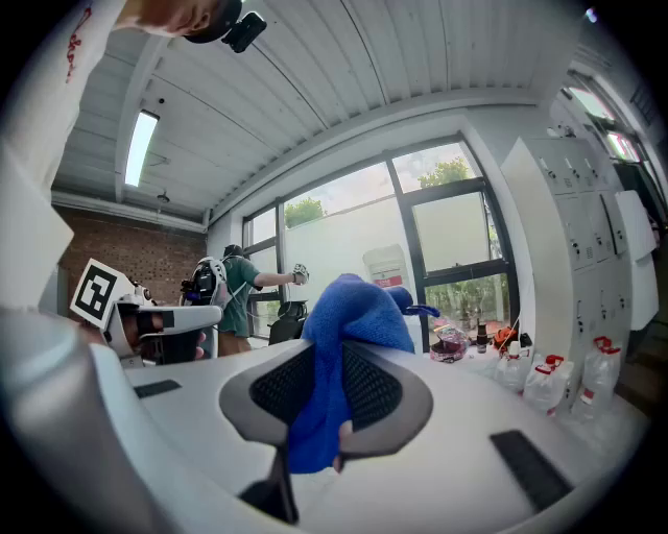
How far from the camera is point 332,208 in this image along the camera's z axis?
194.2cm

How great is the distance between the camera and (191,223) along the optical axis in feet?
7.71

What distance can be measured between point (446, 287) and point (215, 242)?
374.7cm

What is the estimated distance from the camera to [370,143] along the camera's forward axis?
1.47 m

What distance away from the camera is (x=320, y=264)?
1.95 meters

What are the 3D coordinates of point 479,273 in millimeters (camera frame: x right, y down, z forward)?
(1318, 86, 1113)

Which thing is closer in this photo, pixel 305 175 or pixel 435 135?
pixel 435 135

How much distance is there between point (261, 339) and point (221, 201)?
260.0 cm

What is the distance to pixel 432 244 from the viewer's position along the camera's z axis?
1385 millimetres

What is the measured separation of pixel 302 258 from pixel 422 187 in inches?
66.21

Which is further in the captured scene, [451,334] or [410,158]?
[410,158]

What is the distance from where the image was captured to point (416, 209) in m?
1.47

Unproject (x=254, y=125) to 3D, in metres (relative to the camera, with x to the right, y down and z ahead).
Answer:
(-0.882, -1.554, 1.310)

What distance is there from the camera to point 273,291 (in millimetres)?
2224

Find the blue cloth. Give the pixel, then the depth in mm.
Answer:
(354,314), 101 mm

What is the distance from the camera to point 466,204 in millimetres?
1256

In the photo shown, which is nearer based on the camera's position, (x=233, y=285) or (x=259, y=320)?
(x=233, y=285)

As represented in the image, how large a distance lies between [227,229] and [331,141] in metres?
2.27
